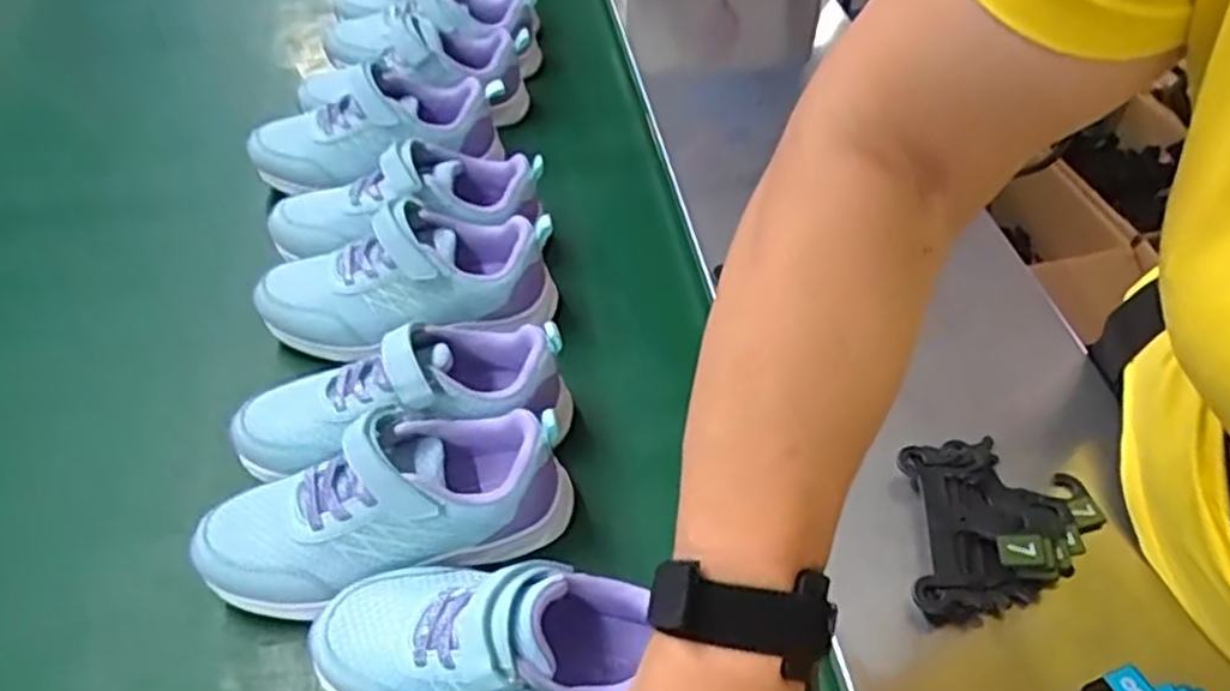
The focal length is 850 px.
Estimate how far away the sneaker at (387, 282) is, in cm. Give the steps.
Opposite edges: (253, 303), (546, 244)
True size across the view ≈ 20.2 cm
Size in the image = √((546 − 253)² + (303 − 244)²) = 299 px
Distance from the camera = focal length × true size / size in the image = 850 × 20.2 / 299 = 57.4 cm
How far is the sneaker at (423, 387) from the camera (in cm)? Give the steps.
Opposite edges: (229, 424), (563, 379)
True size across the view ≈ 19.9 cm
Size in the image = √((563 − 229)² + (424 − 379)²) = 337 px
Distance from the camera = focal length × true size / size in the image = 850 × 19.9 / 337 = 50.2 cm
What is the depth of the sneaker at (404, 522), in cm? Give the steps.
Opposite edges: (193, 562), (554, 453)
True size across the view ≈ 20.4 cm
Size in the image = √((554 − 193)² + (562 − 453)²) = 377 px
Distance from the camera = focal length × true size / size in the image = 850 × 20.4 / 377 = 46.0 cm
